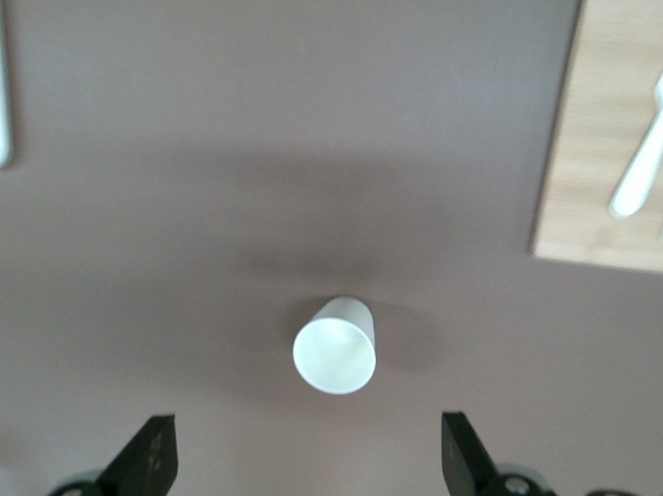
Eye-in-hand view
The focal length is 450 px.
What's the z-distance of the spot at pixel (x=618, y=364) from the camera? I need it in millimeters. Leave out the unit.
442

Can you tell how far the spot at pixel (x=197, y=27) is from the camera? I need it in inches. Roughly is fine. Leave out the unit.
17

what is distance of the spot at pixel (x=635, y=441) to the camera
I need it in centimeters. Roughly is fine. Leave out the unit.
46

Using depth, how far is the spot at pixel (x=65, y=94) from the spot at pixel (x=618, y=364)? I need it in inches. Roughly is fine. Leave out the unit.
25

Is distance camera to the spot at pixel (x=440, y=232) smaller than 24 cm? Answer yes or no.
No.

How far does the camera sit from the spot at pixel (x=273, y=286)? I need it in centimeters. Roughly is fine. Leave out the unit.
49

